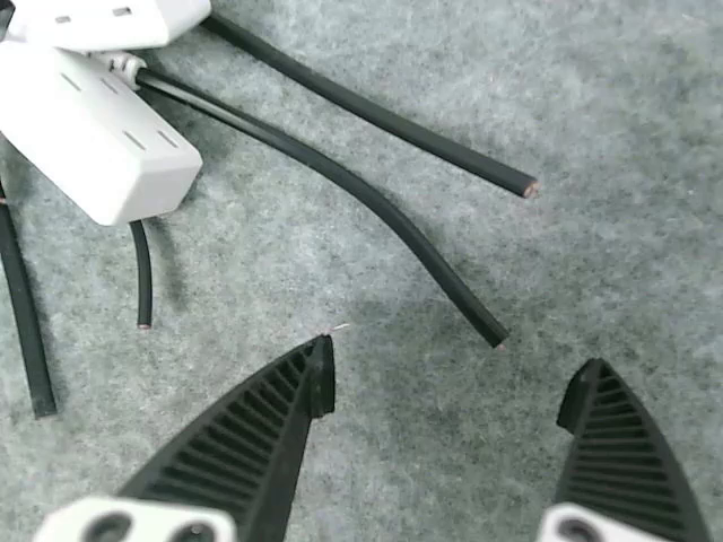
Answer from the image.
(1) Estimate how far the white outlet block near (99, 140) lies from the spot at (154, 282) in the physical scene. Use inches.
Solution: 1.7 in
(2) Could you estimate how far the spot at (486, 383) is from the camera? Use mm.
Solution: 141 mm
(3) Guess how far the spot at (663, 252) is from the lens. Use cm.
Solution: 13.8 cm
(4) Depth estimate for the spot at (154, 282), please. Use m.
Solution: 0.155 m
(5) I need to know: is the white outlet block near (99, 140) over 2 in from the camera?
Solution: yes
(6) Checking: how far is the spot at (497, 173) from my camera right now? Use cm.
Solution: 14.0 cm
